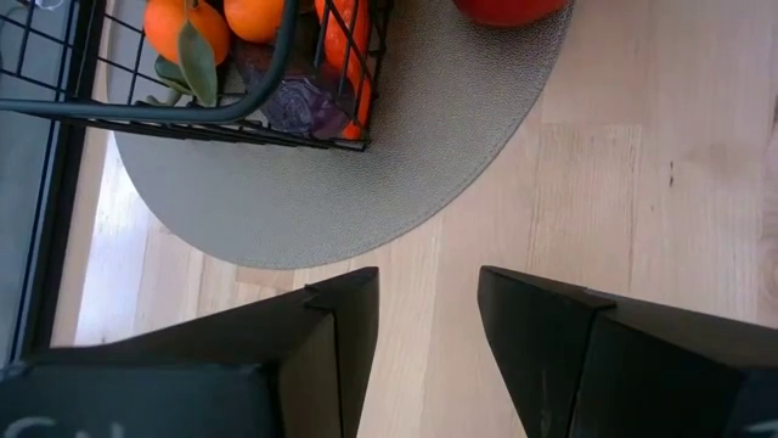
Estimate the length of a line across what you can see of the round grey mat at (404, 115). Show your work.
Real size ≈ 29.7 cm
Edges: (167, 227), (563, 41)
Size in pixels = √((563 - 167)² + (227 - 41)²) = 438 px
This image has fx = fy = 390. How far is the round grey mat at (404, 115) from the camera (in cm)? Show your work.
Distance from the camera = focal length × real size / size in pixels = 390 × 29.7 / 438 = 26.4 cm
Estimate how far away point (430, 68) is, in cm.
24.8
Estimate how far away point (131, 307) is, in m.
0.292
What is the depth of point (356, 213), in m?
0.244
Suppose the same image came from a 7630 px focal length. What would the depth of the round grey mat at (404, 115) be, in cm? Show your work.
Distance from the camera = focal length × real size / size in pixels = 7630 × 29.7 / 438 = 517.4 cm
